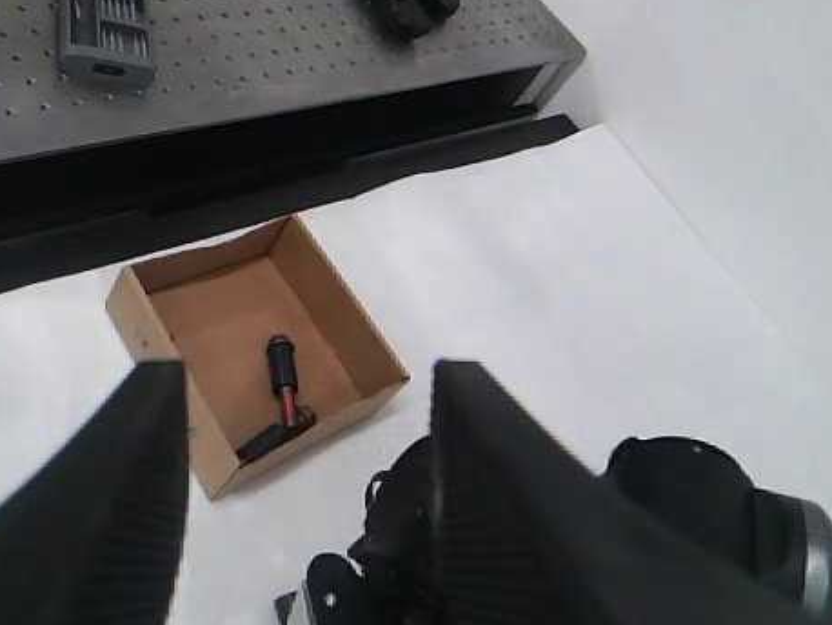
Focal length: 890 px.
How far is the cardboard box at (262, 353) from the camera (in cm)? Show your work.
True span: about 15.1 cm
Endpoints: (206, 247), (312, 446)
Span in pixels = sqrt((312 - 206)^2 + (446 - 247)^2) = 225 px
Distance = focal length * true span / span in pixels = 890 * 15.1 / 225 = 59.7 cm
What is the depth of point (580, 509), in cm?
8.0
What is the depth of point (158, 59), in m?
0.687
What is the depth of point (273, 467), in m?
0.571
